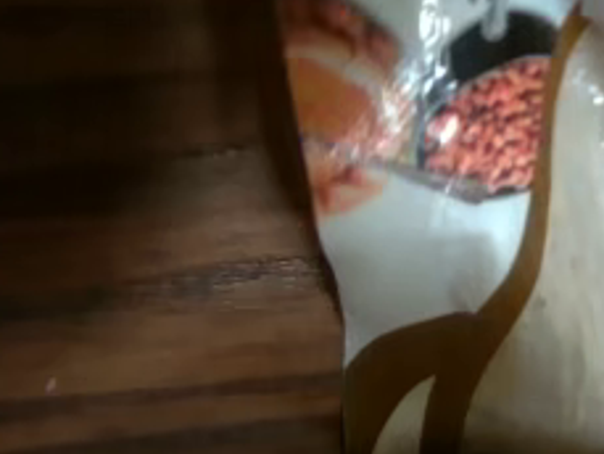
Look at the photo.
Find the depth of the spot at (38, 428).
~8 cm
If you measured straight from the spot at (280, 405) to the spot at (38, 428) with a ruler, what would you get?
~2 cm
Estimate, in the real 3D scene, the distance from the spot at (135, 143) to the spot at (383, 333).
~3 cm
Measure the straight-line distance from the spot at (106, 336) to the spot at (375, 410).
~3 cm
